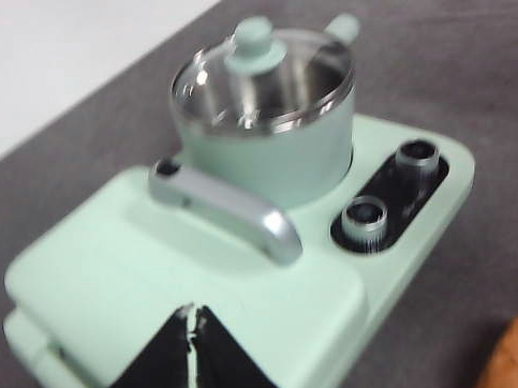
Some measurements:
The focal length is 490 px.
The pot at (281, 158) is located 274 mm from the end effector's fingertips.
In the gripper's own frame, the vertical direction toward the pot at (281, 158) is down.
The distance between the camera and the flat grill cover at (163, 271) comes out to 364 mm.
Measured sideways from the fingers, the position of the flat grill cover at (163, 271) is 23 mm to the left.
